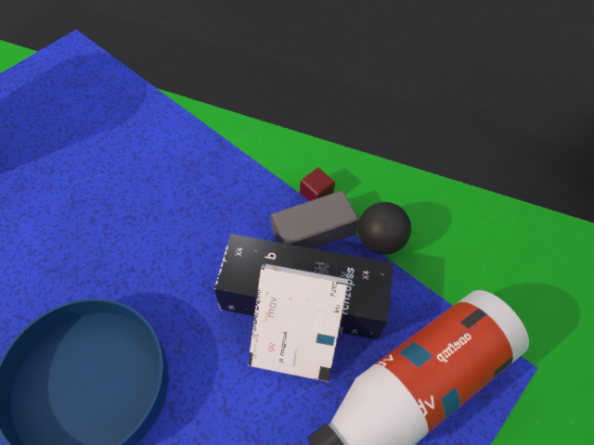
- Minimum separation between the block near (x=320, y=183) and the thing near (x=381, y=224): 0.04 m
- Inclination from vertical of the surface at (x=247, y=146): 90 deg
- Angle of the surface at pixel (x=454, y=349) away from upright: 87 deg
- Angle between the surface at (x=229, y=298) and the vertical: 0 deg
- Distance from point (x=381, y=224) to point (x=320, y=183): 0.07 m
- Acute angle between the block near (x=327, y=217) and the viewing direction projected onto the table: 64 deg
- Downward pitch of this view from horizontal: 59 deg
